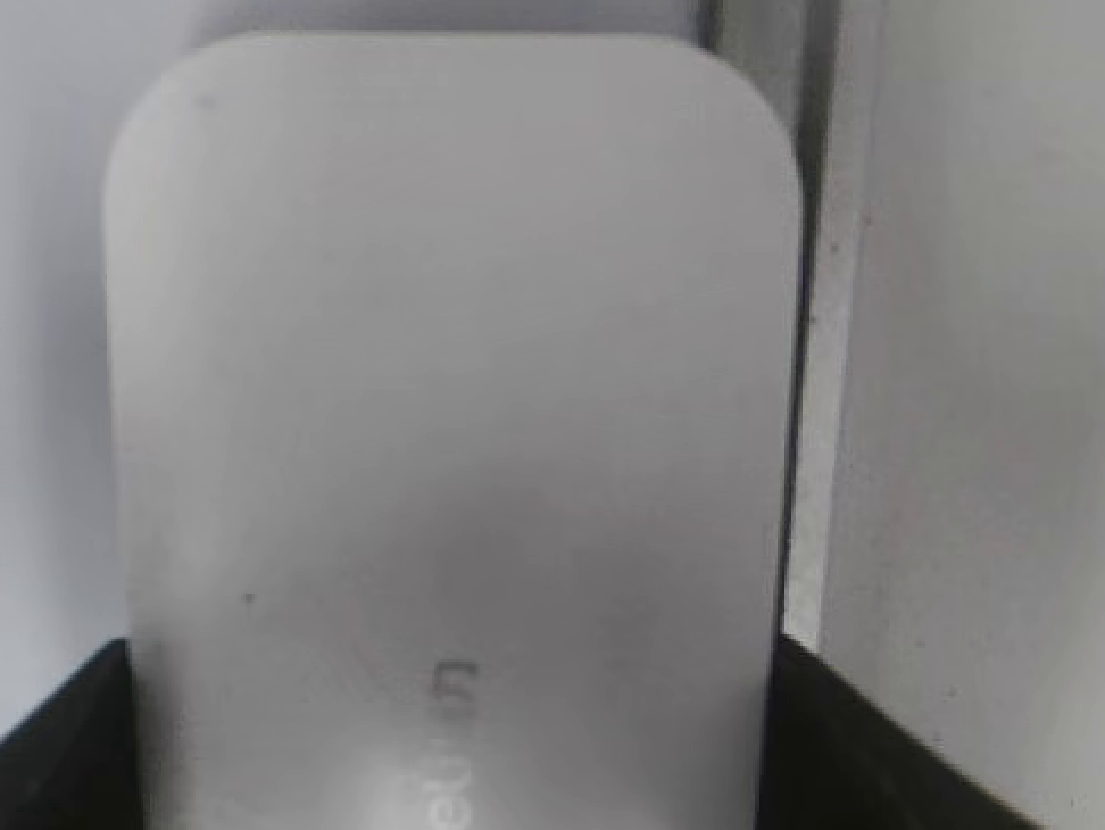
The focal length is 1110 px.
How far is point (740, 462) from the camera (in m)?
0.10
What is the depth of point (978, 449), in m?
0.14
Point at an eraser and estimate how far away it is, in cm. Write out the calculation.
Pixel: (453, 430)
Endpoints: (121, 520), (781, 520)
Size in pixels = 781 − 121 = 660 px
Real size ≈ 6.0 cm
Depth = focal length × real size / size in pixels = 1110 × 6.0 / 660 = 10.1 cm
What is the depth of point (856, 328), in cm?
13.5
